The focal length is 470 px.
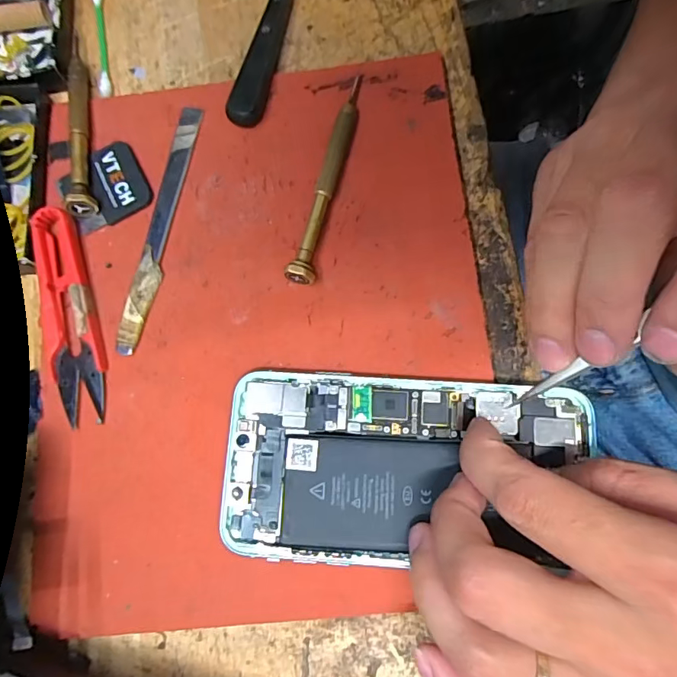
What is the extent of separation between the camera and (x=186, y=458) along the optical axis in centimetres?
20.4

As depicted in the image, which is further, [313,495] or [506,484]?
[313,495]

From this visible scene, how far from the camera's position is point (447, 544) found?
0.152m

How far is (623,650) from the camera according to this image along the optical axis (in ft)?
0.429

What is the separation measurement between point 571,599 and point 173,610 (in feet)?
0.492

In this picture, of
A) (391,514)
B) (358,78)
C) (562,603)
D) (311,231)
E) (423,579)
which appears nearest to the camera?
(562,603)

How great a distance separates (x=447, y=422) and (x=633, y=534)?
0.077m

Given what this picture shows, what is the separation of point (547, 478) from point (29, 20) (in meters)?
0.330

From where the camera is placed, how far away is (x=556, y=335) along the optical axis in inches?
6.53

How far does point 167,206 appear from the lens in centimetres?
22.9

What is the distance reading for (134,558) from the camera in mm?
197

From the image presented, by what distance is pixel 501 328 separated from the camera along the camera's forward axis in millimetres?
215

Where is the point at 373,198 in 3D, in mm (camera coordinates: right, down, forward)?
(17, -67, 225)

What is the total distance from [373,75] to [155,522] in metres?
0.235

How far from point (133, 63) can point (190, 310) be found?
0.476ft

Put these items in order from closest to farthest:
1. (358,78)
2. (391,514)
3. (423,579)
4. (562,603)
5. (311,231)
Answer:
(562,603) → (423,579) → (391,514) → (311,231) → (358,78)

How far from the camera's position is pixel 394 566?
186mm

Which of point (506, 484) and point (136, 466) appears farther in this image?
point (136, 466)

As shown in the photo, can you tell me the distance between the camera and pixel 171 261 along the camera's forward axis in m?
0.224

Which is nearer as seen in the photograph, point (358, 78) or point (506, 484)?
point (506, 484)

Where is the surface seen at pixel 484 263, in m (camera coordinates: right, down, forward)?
(0.069, -0.035, 0.222)

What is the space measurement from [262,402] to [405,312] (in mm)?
75

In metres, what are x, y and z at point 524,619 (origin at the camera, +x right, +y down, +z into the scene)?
(0.053, 0.080, 0.134)
